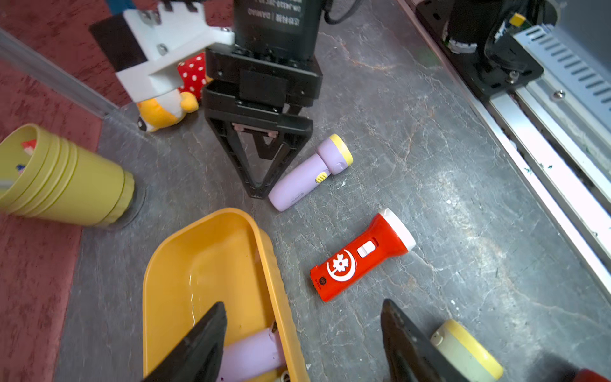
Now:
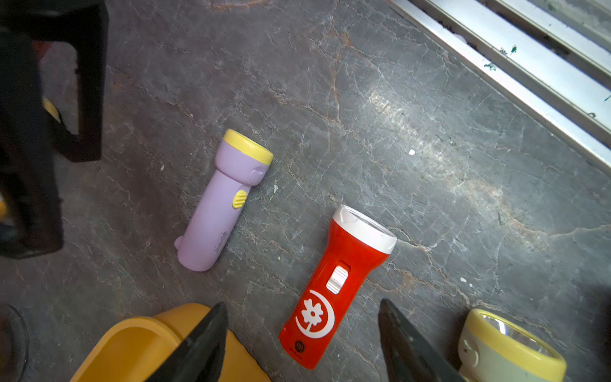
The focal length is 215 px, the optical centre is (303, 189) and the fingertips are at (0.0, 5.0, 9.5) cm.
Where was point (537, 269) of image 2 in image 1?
[513, 321]
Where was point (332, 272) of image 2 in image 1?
[364, 243]
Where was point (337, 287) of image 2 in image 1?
[364, 253]
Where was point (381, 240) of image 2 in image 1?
[407, 238]
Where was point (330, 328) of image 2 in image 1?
[348, 278]
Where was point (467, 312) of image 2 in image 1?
[446, 320]
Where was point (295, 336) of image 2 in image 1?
[322, 273]
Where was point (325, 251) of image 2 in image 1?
[363, 231]
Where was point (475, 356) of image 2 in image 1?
[440, 339]
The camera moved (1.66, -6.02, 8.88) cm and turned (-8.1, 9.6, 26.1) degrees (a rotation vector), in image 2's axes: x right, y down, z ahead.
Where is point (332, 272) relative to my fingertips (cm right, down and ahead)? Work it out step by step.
Match in image 1: (364, 243)
Lens distortion: small
Without the rotation = (364, 243) rotated by (8.1, -9.6, -26.1) degrees = (337, 189)
Shift in y = 189 - 272 = -83 px
Pixels from centre = 189 - 189 = 0 px
Depth = (focal length × move down - pixels from centre × move ahead) / shift = (215 × (-6.02) - 0 × 8.88) / (-83) = (-1294.3 - 0) / (-83) = -1294.3 / (-83) = 15.6 cm
Right of the camera ≈ 2.1 cm
Down from the camera ≈ 5.6 cm
From the fingertips = (right, down, depth) - fingertips = (2.1, 5.6, 15.6) - (0.0, 5.0, 9.5) = (2.1, 0.6, 6.1) cm
Is that point where the fingertips would close? no
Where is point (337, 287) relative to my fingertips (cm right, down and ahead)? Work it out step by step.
Match in image 1: (364, 253)
Lens distortion: small
Without the rotation = (364, 253) rotated by (8.1, -9.6, -26.1) degrees = (340, 197)
Shift in y = 197 - 287 = -90 px
Pixels from centre = 197 - 189 = 8 px
Depth = (focal length × move down - pixels from centre × move ahead) / shift = (215 × (-6.02) - 8 × 8.88) / (-90) = (-1294.3 - 71.04) / (-90) = -1365.34 / (-90) = 15.2 cm
Right of the camera ≈ 2.4 cm
Down from the camera ≈ 6.5 cm
From the fingertips = (right, down, depth) - fingertips = (2.4, 6.5, 15.2) - (0.0, 5.0, 9.5) = (2.4, 1.5, 5.7) cm
Is that point where the fingertips would close? no
